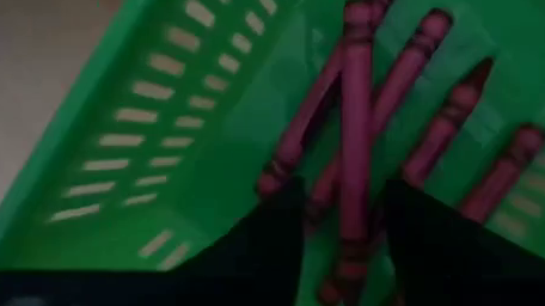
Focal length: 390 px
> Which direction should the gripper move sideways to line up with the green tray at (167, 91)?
Left.
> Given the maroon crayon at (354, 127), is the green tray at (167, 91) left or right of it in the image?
Left.
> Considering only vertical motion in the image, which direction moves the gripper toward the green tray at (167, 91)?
Up.
